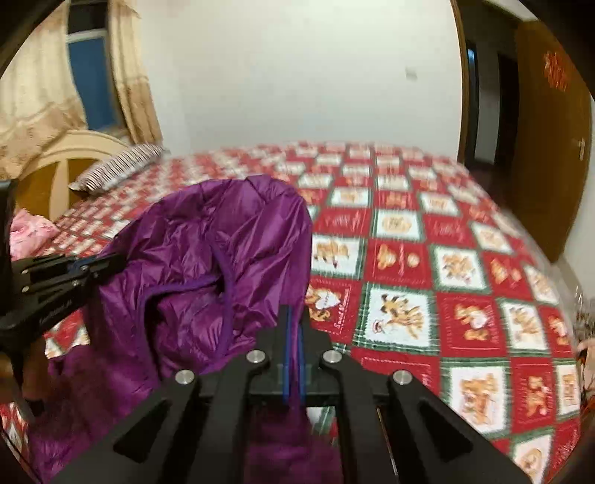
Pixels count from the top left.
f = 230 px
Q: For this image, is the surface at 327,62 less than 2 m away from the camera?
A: yes
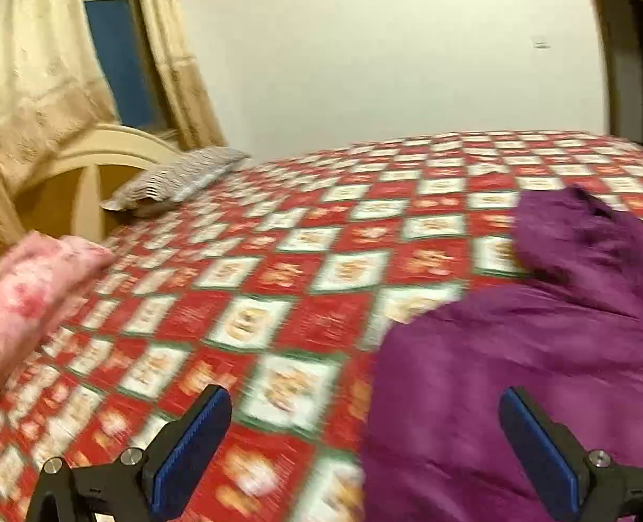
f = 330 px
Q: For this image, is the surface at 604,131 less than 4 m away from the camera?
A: yes
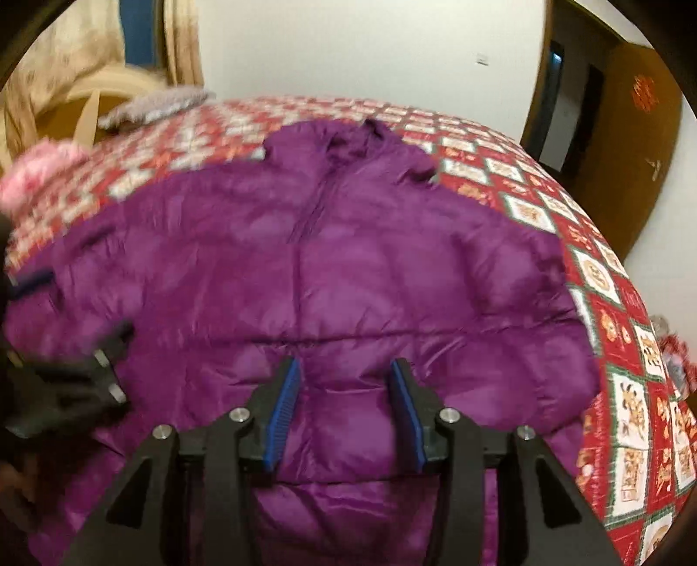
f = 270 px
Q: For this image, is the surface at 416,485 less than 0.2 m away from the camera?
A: yes
